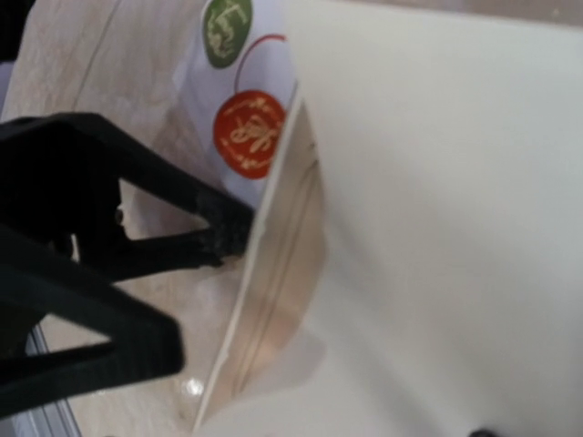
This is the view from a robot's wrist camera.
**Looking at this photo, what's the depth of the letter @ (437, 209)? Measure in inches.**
4.0

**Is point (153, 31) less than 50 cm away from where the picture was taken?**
Yes

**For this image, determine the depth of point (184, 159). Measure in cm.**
19.2

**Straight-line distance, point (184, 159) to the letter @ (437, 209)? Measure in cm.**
12.1

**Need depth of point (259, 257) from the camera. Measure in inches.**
6.0

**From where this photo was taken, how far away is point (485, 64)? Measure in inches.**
3.8

